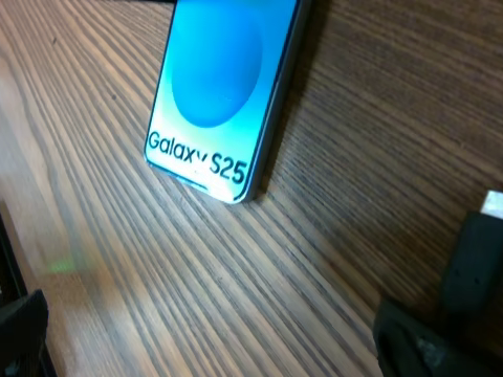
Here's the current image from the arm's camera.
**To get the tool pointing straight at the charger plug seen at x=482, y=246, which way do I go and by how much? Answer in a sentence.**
Correction is 6.7 centimetres to the right and 2.4 centimetres up.

